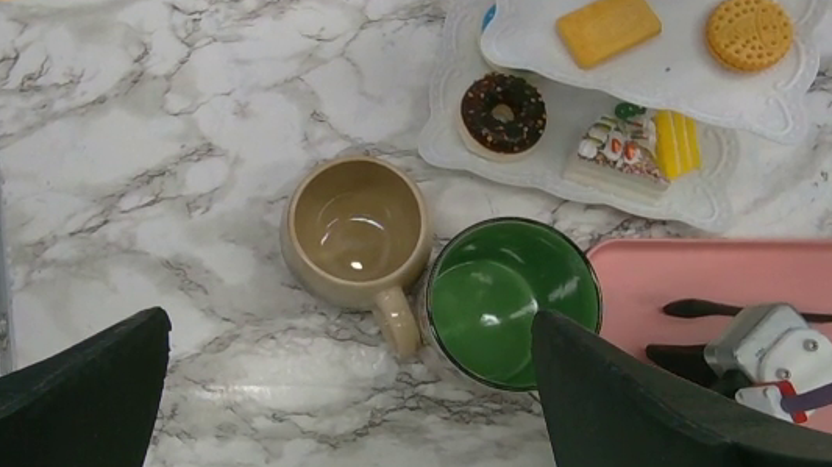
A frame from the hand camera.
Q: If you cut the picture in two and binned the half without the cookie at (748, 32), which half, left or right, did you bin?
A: Left.
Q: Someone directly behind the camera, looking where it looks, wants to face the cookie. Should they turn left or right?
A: Right.
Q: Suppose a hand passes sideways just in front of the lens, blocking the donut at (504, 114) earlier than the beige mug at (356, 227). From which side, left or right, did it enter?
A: Right.
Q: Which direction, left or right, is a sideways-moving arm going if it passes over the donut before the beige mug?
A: Left.
